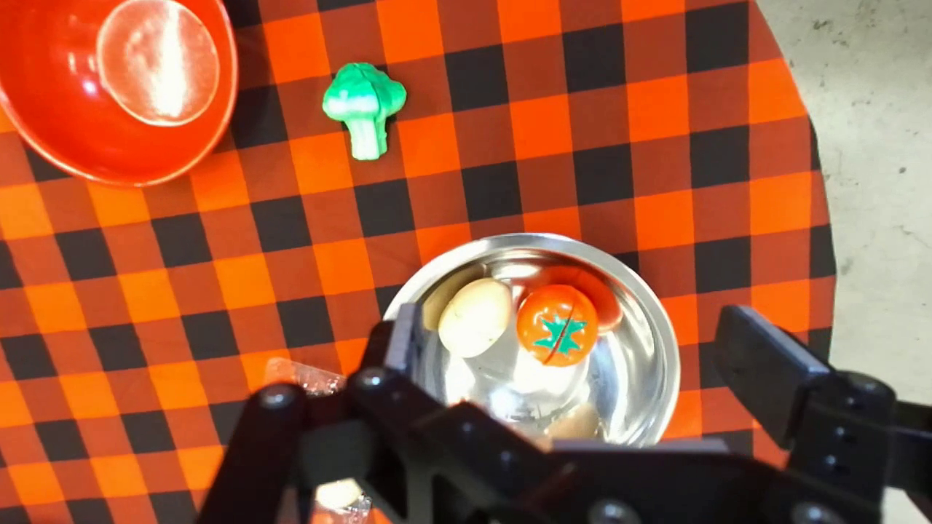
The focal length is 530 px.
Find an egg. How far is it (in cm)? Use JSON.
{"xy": [476, 319], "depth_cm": 38.0}
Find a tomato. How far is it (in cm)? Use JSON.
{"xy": [557, 325], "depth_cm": 36.9}
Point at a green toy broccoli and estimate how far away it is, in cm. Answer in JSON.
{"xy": [365, 110], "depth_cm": 33.1}
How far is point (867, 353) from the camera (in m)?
1.202
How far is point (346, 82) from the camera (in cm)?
33.3
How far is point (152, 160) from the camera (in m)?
0.367
